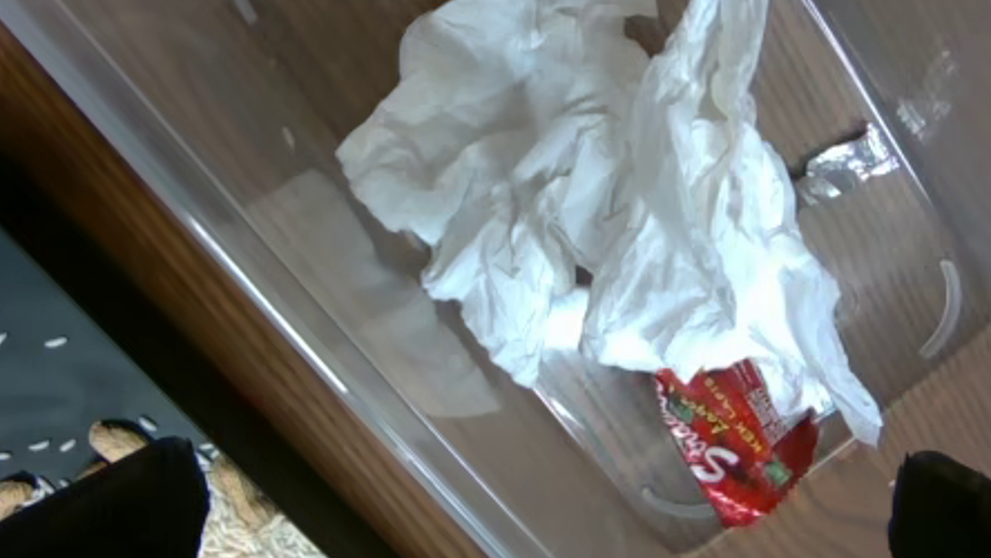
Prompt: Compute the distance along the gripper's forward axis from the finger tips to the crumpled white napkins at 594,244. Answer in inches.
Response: 4.1 inches

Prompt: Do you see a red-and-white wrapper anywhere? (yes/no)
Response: yes

